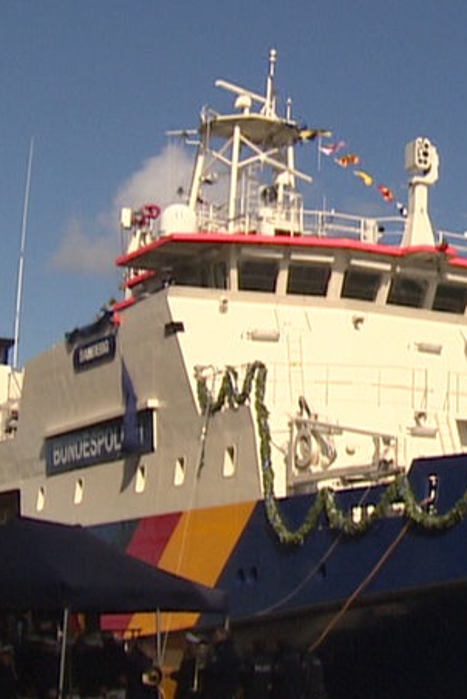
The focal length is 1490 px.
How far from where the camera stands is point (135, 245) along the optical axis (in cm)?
2198

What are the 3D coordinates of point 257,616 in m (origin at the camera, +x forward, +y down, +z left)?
(15.38, 2.76, -0.25)

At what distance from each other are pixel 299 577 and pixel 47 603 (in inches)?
123

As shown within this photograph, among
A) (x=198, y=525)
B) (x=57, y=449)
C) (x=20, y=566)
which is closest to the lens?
(x=20, y=566)

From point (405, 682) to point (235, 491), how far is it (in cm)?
305

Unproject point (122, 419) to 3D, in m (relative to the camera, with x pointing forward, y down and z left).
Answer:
(18.29, 0.86, 1.35)

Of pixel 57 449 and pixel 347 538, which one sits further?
pixel 57 449

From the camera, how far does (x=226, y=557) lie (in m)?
16.1

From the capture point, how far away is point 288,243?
18.2 meters

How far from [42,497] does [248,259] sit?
472 cm

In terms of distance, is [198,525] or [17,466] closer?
[198,525]

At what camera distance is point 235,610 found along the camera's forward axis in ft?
52.0

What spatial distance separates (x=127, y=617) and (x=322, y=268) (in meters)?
4.98

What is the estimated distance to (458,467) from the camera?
13.6 m

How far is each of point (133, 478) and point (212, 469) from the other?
1923mm

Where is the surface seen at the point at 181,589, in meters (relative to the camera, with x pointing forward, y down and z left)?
(13.62, 2.20, 0.47)

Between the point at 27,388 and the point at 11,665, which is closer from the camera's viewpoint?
the point at 11,665

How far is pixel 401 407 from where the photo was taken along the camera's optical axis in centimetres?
1685

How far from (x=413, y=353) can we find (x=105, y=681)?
17.4 ft

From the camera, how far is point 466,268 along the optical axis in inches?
736

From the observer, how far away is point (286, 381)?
16942 millimetres

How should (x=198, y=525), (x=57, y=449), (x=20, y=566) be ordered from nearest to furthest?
(x=20, y=566)
(x=198, y=525)
(x=57, y=449)

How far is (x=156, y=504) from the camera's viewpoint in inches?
688
